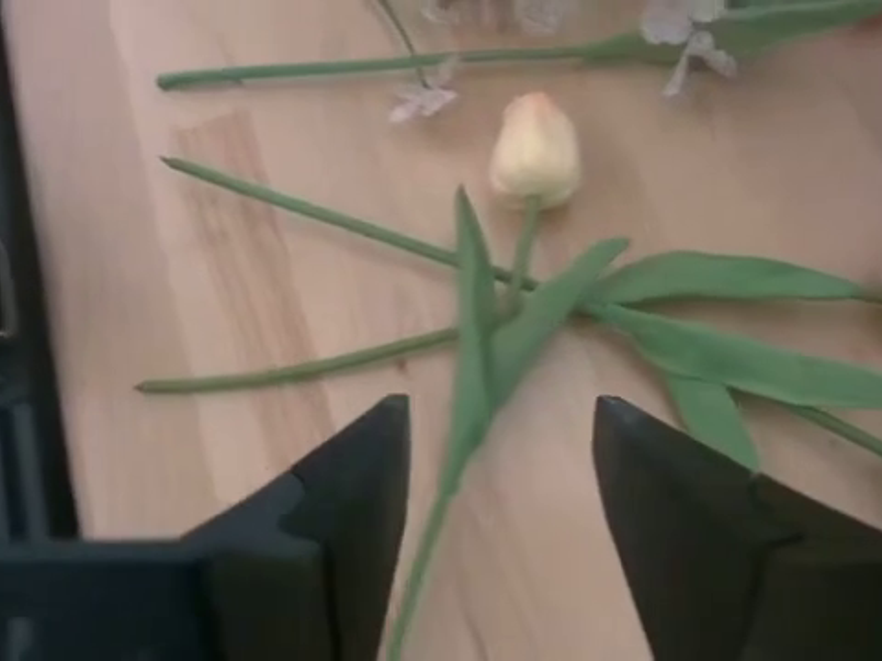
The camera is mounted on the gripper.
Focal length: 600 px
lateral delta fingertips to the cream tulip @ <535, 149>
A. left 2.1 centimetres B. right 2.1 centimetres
B
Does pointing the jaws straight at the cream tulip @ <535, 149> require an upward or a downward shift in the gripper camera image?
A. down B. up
B
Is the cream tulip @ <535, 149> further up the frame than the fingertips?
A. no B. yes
B
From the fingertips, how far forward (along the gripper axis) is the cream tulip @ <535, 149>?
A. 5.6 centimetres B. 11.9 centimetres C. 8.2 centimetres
B
